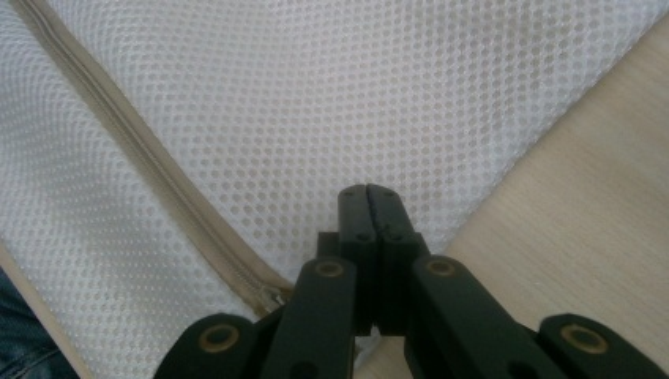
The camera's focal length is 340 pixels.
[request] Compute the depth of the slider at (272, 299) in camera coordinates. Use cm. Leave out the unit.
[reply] 10.3
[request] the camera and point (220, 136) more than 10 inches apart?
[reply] No.
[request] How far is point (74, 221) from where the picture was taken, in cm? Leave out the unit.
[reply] 14.5
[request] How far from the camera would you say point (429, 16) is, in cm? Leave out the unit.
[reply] 11.8
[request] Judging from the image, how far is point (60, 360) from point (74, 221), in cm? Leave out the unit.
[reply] 13.6
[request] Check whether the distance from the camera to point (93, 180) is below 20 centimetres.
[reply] Yes.
